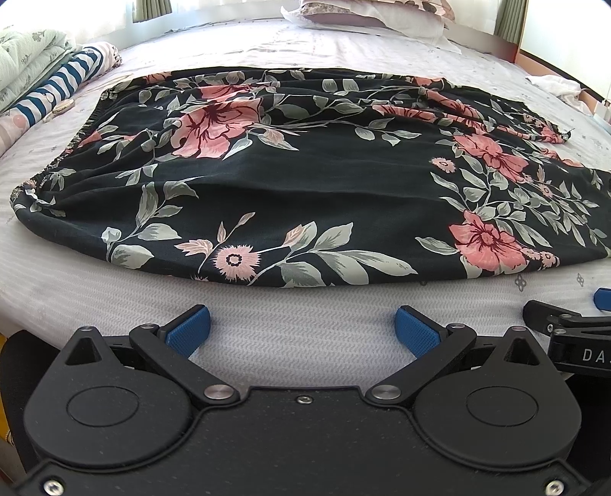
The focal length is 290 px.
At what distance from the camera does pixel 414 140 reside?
0.282 m

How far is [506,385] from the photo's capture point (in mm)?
51

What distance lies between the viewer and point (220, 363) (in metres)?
0.128

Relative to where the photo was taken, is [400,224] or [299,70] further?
[299,70]

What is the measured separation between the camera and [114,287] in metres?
0.151

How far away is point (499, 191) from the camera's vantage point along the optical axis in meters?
0.228

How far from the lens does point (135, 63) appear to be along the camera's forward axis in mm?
675

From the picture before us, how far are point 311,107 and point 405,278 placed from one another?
203 mm

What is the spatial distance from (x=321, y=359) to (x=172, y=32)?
6.471 feet

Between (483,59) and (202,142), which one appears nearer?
(202,142)

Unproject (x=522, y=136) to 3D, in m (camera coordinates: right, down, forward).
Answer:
(0.357, -0.167, 0.344)

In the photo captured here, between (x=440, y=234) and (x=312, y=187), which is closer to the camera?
(x=440, y=234)

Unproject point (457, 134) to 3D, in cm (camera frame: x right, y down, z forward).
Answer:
(18.9, -13.0, 30.2)

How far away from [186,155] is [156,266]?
129mm

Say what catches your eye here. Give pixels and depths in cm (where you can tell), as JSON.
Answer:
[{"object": "striped blanket", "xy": [58, 84]}, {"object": "bed", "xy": [306, 306], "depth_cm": 15.2}]

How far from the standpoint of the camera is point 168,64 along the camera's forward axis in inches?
22.47

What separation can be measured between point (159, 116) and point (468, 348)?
0.365 meters

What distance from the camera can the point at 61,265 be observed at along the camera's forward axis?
0.516 ft
